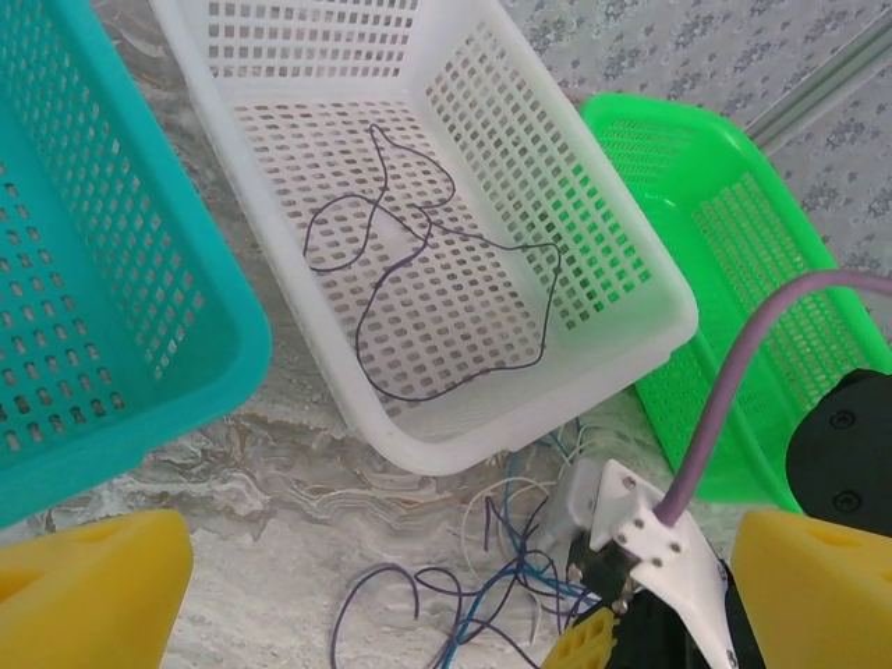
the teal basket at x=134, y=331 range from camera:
0.28 m
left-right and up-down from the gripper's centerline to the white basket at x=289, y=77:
0.13 m to the left; 0.07 m up
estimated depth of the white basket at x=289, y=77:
0.42 m
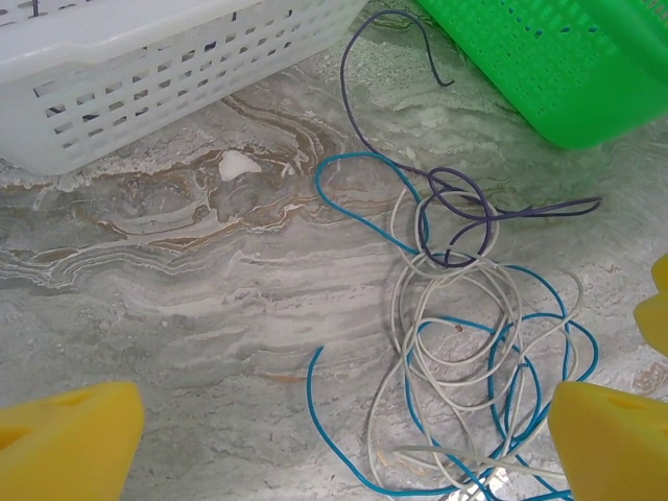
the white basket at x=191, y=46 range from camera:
0.15 m
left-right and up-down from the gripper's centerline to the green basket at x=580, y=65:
0.13 m to the right; 0.07 m up
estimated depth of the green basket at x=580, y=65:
0.22 m
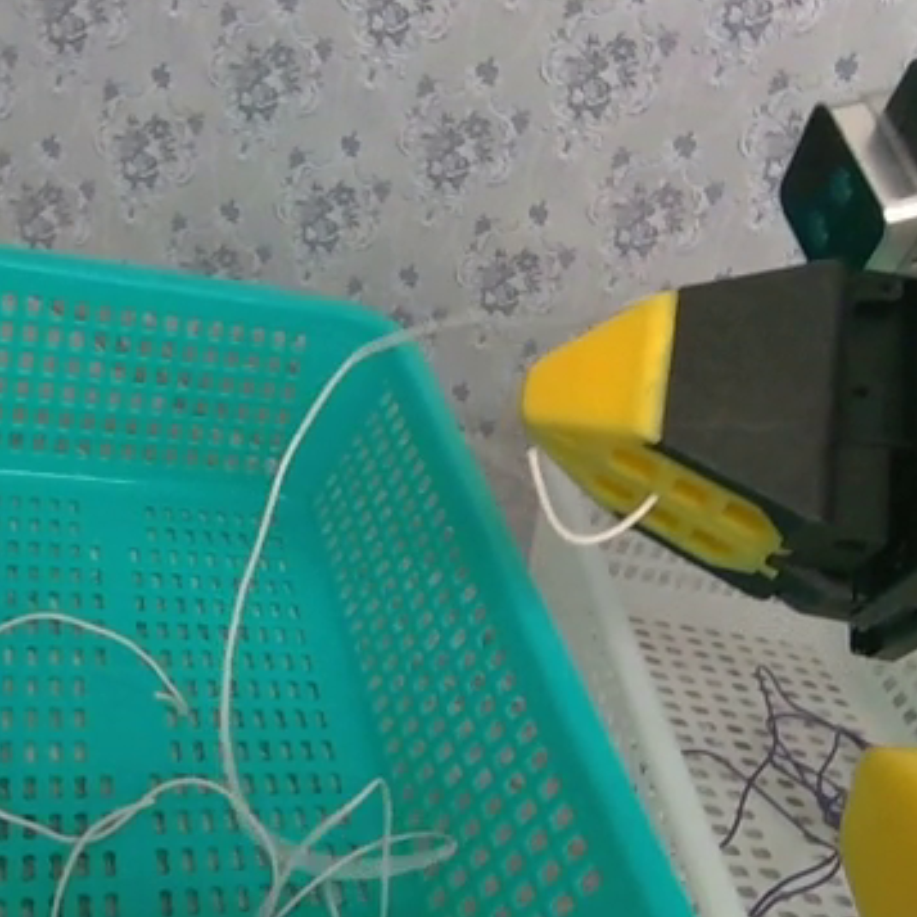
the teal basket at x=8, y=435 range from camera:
0.48 m
